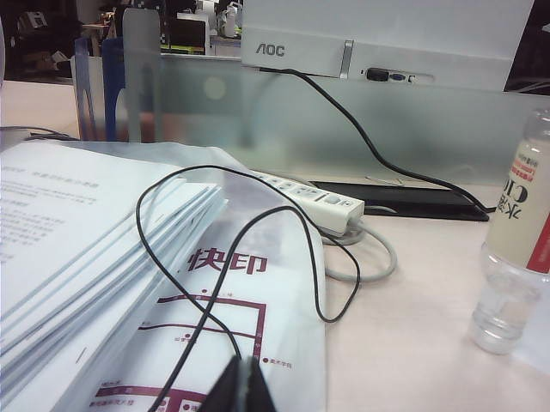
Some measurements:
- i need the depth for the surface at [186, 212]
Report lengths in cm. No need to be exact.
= 35
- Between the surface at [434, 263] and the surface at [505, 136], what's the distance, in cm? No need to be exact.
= 35
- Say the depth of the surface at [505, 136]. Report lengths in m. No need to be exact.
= 0.67
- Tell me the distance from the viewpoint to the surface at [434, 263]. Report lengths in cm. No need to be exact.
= 45
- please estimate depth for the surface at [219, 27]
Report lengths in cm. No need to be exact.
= 346
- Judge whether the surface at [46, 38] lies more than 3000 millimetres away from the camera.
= yes
